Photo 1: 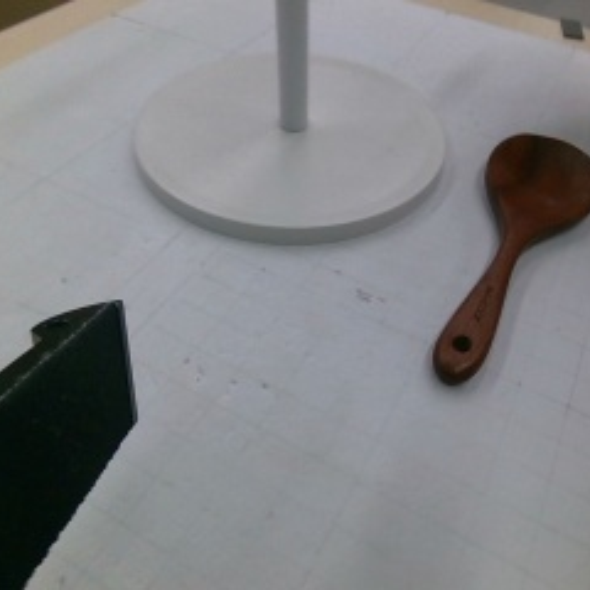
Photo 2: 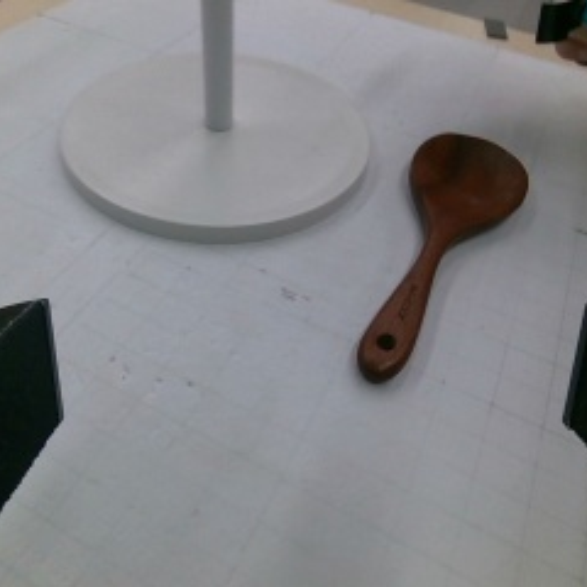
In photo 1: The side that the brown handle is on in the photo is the right.
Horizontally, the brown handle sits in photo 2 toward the right.
